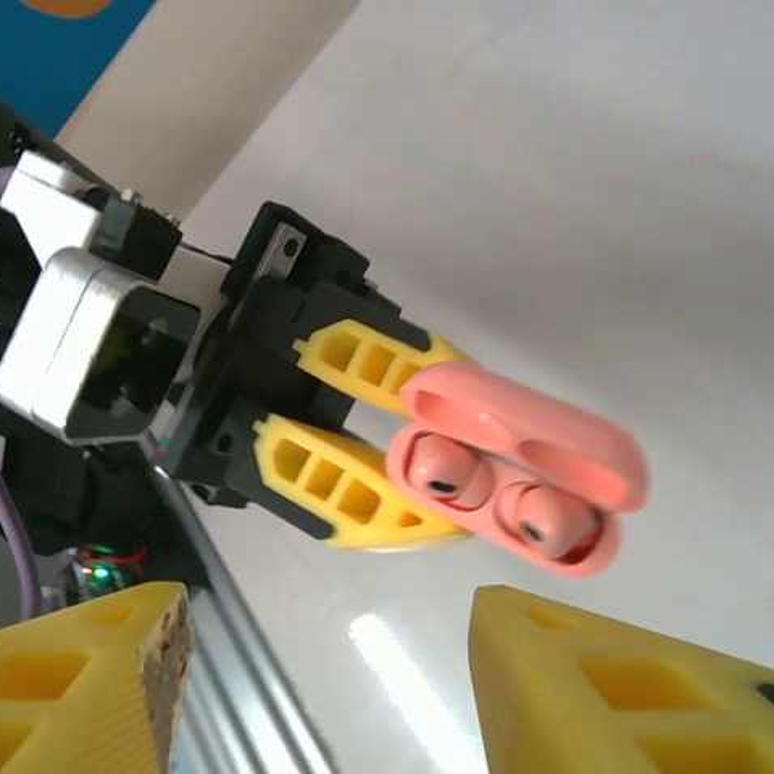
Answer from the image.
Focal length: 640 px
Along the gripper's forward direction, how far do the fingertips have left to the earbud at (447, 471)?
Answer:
6.1 cm
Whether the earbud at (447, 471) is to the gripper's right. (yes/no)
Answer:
yes
